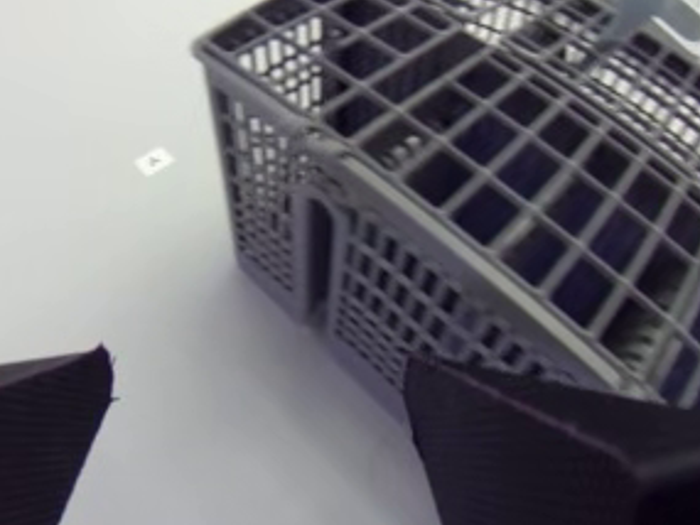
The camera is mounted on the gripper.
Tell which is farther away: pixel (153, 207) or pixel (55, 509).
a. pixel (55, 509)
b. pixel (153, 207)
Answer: b.
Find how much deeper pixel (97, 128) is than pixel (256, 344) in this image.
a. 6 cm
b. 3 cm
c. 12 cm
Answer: a.
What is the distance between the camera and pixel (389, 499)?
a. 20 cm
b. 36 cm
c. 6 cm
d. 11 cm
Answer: a.
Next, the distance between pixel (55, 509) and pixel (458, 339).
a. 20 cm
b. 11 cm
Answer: b.
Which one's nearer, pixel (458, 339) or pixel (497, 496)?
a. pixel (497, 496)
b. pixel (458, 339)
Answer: a.
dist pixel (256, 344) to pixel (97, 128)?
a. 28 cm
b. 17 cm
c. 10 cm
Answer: b.
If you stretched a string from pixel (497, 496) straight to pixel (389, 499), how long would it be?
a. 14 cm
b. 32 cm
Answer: a.
